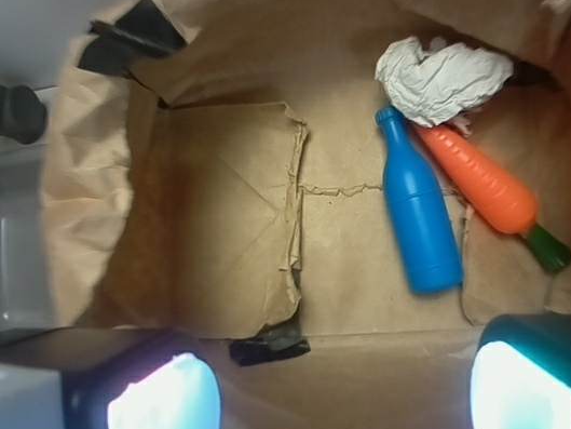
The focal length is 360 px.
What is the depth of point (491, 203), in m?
0.20
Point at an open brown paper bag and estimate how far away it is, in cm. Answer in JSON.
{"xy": [215, 241], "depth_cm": 23.1}
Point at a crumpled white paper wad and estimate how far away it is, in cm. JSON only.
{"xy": [444, 74], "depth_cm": 18.0}
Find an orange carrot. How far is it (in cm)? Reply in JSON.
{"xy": [481, 183], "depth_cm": 20.0}
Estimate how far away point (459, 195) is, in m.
0.22
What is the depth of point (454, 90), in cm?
18.1
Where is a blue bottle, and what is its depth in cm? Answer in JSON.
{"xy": [419, 222], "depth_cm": 19.9}
